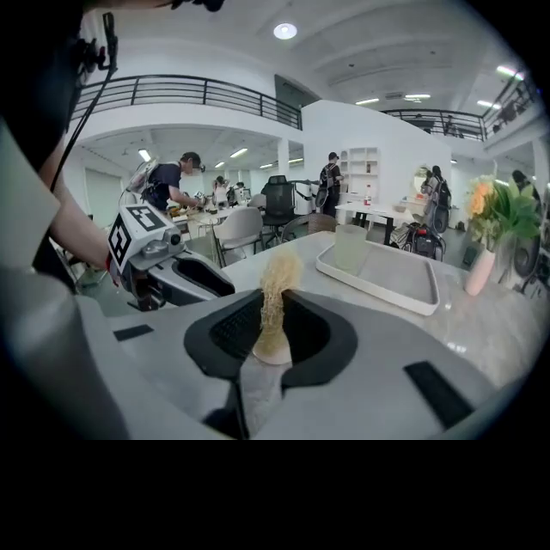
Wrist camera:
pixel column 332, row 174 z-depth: 8.3 ft
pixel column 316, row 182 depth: 10.2 ft
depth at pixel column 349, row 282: 0.9 ft
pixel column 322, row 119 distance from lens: 9.3 ft
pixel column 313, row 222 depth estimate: 4.0 ft
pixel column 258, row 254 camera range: 1.4 ft
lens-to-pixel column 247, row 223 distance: 3.5 ft
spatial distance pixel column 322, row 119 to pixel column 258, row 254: 13.2 ft
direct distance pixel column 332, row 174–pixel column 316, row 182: 2.0 ft
